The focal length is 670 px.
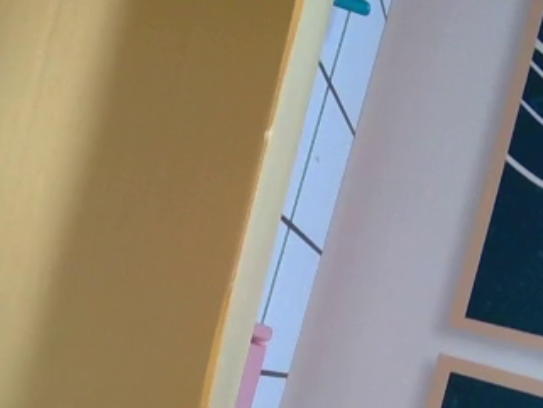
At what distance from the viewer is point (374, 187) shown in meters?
0.576

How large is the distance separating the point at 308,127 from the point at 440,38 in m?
0.214

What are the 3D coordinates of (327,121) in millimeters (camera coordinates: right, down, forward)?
(37, -57, 483)

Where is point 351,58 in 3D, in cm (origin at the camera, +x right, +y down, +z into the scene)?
(5.5, -10.3, 50.6)

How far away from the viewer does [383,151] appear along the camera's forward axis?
58.2 cm

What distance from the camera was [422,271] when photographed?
55.3cm

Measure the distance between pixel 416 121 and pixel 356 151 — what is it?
2.40 inches

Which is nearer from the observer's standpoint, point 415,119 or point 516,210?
point 516,210

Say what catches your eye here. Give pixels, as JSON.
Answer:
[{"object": "box", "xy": [0, 193]}]

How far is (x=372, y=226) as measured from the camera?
0.571 m

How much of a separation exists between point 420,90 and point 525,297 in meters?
0.188

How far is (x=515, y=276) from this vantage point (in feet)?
1.759

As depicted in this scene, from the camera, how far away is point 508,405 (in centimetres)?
51.2

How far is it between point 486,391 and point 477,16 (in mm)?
306

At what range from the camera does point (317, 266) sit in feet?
1.752

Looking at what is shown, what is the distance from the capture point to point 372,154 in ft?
1.896

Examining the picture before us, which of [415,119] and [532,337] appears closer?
[532,337]
